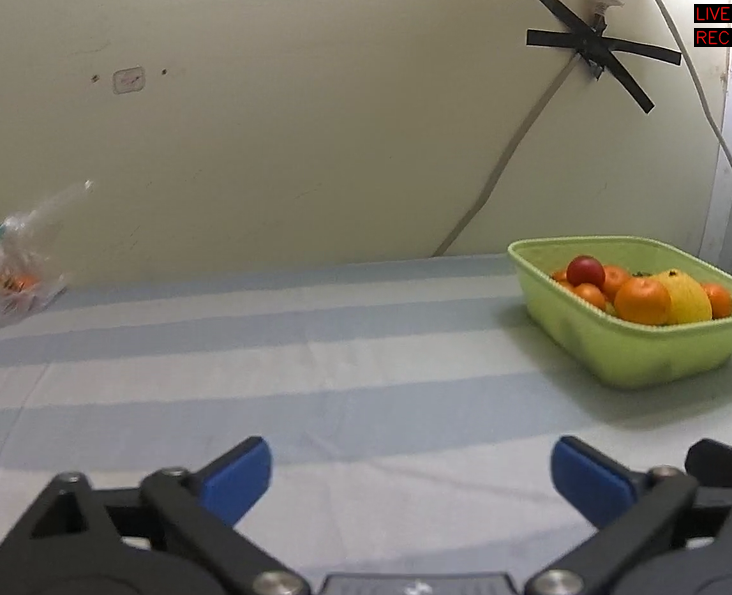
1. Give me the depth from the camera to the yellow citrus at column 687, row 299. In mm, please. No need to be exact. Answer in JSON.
{"result_mm": 261}
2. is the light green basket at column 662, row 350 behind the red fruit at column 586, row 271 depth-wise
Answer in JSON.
{"result": false}
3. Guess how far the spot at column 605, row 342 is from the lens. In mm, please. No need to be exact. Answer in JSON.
{"result_mm": 254}
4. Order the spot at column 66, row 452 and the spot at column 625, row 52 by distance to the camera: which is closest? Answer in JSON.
{"result": "spot at column 66, row 452"}
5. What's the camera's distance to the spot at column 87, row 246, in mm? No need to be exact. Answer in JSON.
{"result_mm": 449}
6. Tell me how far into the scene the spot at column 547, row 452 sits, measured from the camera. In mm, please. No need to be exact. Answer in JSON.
{"result_mm": 223}
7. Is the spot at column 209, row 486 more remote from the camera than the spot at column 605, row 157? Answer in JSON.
{"result": false}
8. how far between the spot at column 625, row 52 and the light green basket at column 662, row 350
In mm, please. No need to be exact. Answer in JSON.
{"result_mm": 409}
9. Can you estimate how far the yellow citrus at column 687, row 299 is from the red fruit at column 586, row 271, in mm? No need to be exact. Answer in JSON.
{"result_mm": 84}
